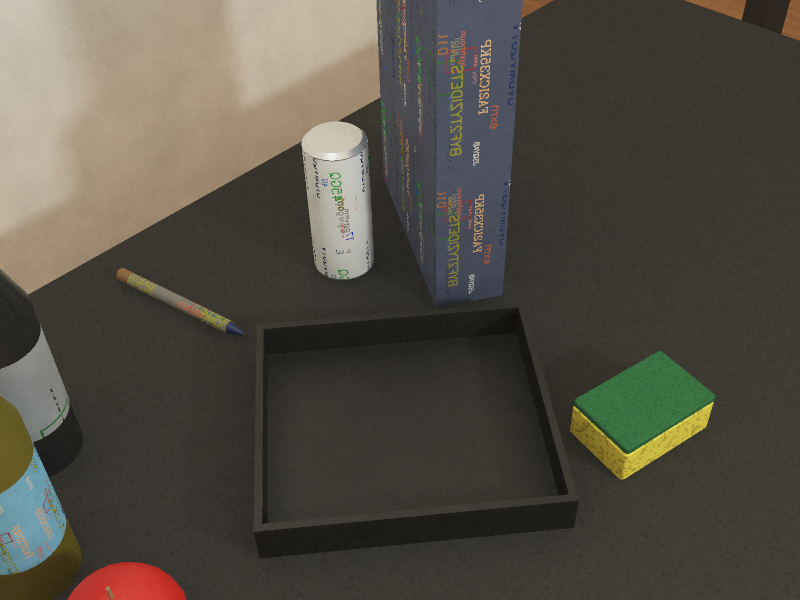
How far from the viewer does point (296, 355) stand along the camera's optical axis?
781 mm

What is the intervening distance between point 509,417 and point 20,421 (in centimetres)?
34.6

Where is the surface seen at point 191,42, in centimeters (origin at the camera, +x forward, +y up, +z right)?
(111.6, 29.6, -24.0)

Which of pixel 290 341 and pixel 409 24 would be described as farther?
pixel 290 341

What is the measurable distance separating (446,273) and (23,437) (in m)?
0.36

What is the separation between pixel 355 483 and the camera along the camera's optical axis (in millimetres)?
688

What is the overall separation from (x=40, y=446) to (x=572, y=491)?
370 millimetres

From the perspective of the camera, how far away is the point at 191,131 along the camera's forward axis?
117.9 cm

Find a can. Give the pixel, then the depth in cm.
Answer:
(339, 199), 78.5 cm

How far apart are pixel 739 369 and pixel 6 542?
54.3cm

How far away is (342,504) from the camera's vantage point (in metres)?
0.68

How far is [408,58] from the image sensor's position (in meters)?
0.75

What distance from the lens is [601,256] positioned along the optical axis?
0.87 m

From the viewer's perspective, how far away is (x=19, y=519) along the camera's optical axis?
57.3cm

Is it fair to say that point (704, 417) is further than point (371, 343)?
No

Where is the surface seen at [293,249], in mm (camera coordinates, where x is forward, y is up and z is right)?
(882, 46, -97)

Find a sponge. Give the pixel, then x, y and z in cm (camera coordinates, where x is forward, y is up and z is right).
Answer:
(641, 414), at (68.5, -8.1, 17.1)

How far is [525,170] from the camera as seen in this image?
96.3 cm

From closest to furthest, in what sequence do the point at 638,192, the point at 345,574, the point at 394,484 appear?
the point at 345,574 < the point at 394,484 < the point at 638,192
